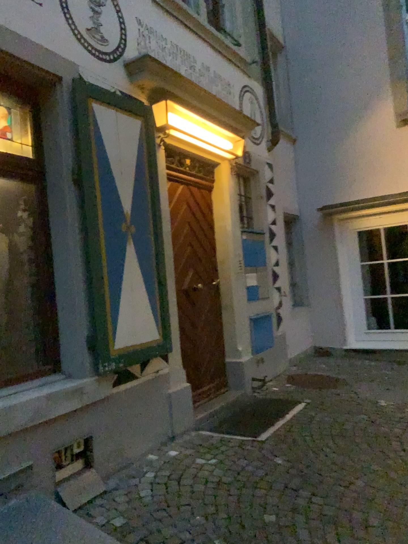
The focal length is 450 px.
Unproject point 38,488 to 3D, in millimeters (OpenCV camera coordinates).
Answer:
(-885, 1195, 2426)

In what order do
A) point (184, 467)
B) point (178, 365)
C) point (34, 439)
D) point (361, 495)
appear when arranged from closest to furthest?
point (34, 439) → point (361, 495) → point (184, 467) → point (178, 365)

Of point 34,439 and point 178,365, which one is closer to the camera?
point 34,439

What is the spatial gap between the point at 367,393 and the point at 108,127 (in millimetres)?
3399

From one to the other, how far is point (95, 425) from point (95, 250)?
111 cm

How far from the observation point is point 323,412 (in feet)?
12.9

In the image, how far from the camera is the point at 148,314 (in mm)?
3305

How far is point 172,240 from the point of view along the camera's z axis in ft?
13.3

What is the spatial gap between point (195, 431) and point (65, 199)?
2067 mm

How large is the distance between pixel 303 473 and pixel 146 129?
8.66 feet

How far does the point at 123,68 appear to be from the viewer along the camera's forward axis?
3.36 meters

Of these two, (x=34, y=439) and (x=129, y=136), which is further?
(x=129, y=136)

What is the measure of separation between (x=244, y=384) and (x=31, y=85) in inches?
132

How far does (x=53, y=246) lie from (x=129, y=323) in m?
0.72

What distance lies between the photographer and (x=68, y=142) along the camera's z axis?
9.51ft

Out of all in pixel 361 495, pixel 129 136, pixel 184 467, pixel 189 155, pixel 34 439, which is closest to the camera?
pixel 34 439

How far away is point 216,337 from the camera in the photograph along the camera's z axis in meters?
4.68

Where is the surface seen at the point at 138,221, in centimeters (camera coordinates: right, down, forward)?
(-47, -33, 327)

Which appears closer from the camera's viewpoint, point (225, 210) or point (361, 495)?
point (361, 495)

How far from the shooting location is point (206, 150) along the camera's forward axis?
4.45 metres

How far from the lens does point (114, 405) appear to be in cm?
301

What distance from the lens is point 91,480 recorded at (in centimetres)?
278

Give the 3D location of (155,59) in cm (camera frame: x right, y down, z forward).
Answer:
(-39, -168, 367)
